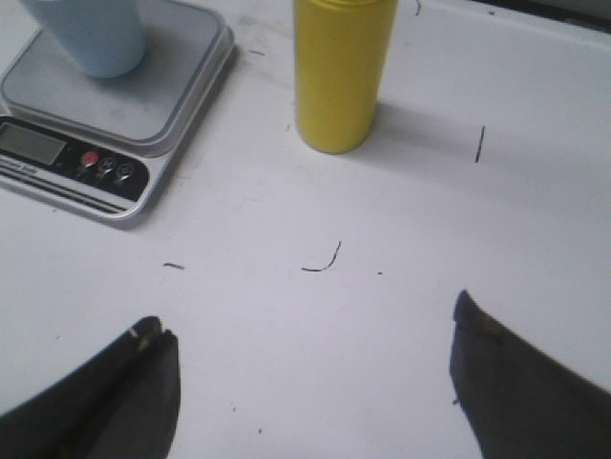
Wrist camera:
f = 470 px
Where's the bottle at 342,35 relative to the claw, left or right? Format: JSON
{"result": "right"}
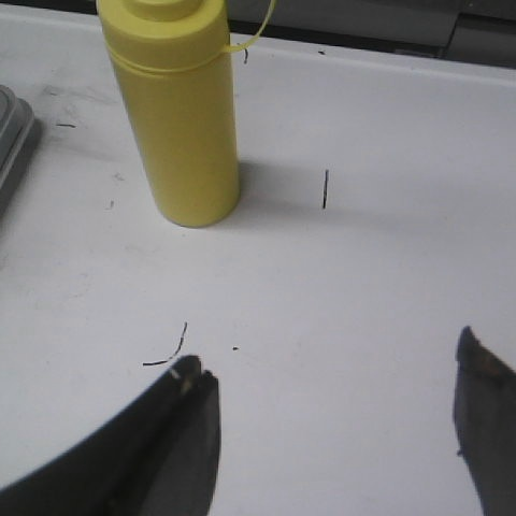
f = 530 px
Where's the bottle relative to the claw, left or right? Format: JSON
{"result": "left"}
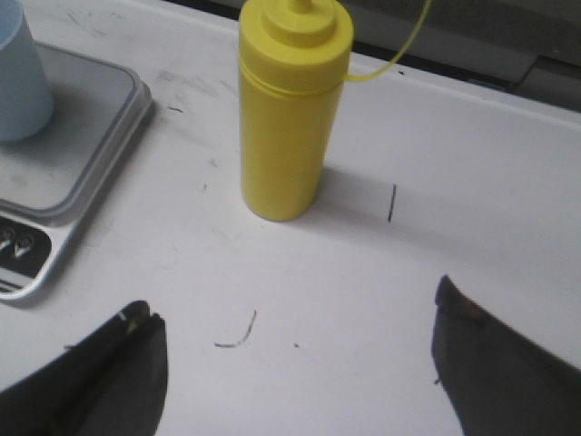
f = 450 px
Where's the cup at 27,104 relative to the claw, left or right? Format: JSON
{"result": "left"}
